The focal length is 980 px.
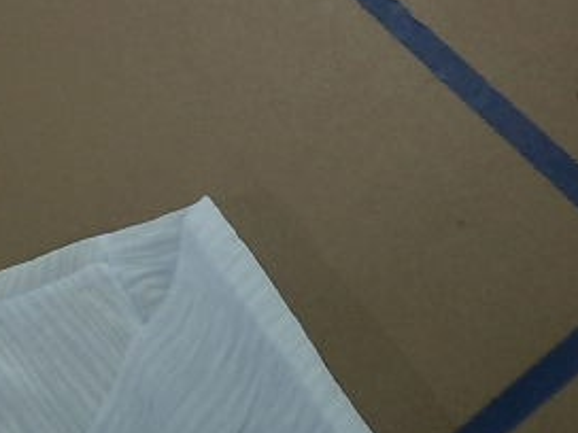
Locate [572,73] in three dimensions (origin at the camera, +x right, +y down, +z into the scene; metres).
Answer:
(0.091, -0.046, 0.328)

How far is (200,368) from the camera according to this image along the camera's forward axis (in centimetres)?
32.6

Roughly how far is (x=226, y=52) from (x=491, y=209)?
0.380 feet

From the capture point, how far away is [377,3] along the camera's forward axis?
0.356 meters

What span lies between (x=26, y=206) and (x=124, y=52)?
0.073 m

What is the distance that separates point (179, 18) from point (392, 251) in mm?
128

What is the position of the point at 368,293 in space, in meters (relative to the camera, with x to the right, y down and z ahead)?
(0.026, 0.025, 0.327)

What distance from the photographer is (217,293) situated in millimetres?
327

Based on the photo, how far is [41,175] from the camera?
38.0 cm

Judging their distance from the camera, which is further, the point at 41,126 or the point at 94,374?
the point at 41,126

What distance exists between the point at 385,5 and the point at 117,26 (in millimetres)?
108

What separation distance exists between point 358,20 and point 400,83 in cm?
3.1

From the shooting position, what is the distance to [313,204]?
1.122 feet

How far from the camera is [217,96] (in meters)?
0.365

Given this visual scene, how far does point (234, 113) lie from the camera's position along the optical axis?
0.361m

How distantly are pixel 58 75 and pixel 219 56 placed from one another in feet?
0.231

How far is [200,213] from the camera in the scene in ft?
1.103

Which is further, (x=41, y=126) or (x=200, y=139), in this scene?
(x=41, y=126)

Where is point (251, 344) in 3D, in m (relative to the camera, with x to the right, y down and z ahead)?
(-0.012, 0.041, 0.318)

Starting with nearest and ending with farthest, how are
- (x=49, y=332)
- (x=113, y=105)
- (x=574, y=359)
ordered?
(x=574, y=359) → (x=49, y=332) → (x=113, y=105)

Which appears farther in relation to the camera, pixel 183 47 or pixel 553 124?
pixel 183 47

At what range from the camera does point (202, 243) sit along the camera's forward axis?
33.1 cm

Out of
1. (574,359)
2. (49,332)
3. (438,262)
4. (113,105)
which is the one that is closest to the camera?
(574,359)
